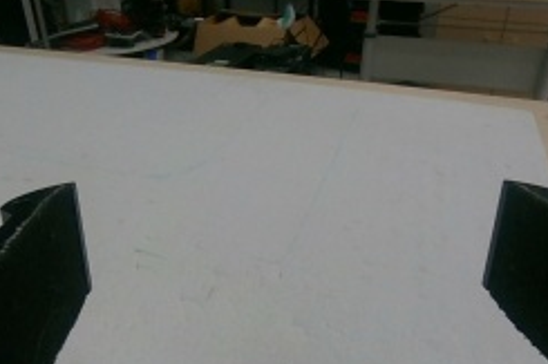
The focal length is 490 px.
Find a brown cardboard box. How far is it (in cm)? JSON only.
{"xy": [227, 27], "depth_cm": 246.1}
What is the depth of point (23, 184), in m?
0.273
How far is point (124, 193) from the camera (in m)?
0.264
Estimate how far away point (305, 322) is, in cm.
18.2
